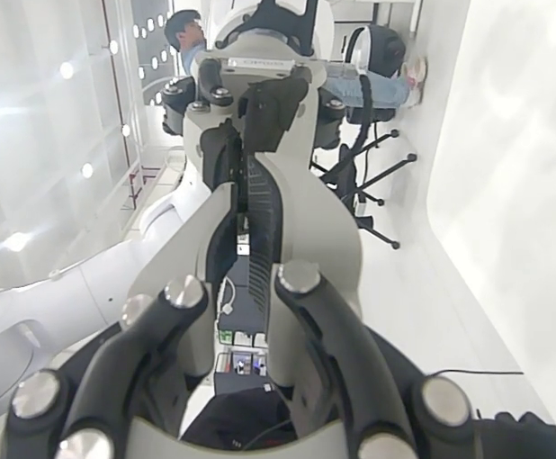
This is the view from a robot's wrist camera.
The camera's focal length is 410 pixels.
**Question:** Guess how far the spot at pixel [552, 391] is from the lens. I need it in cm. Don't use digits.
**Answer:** Thirty-two centimetres

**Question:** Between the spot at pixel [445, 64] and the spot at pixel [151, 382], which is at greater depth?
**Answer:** The spot at pixel [445, 64]

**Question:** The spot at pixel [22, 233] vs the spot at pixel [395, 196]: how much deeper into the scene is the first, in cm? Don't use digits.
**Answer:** Two hundred sixteen centimetres

